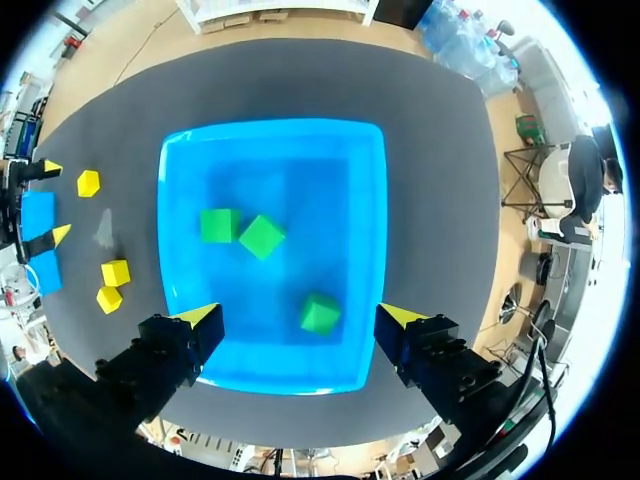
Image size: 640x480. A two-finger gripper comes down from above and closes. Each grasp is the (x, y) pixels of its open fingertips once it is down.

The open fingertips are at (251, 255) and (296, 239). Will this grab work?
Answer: Yes

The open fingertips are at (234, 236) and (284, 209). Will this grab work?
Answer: No

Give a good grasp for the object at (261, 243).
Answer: [[249, 264], [287, 206]]

